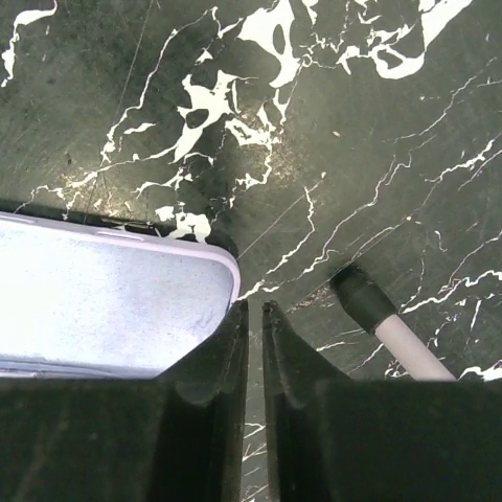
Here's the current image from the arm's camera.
In this image, how far are the gripper's fingertips from the phone case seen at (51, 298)?

9.8 cm

